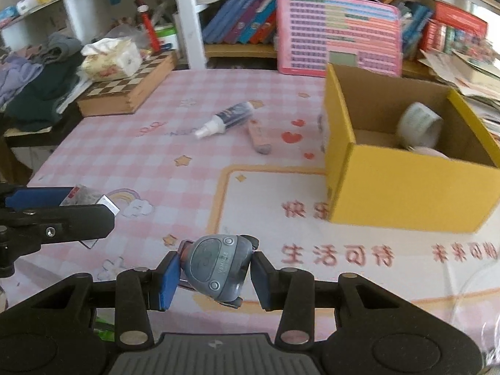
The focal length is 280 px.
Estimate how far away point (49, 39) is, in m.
0.602
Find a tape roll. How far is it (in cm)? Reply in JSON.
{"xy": [420, 125], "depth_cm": 31.4}
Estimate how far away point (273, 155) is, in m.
0.403
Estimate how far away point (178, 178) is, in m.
0.390
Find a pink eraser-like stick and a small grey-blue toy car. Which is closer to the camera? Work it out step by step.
Pink eraser-like stick: at (260, 137), depth: about 40.9 cm
Small grey-blue toy car: at (214, 268), depth: about 13.5 cm
Compare the depths: 13.5 < 40.9
Closer: small grey-blue toy car
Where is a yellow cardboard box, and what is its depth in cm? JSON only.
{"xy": [403, 187], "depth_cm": 23.7}
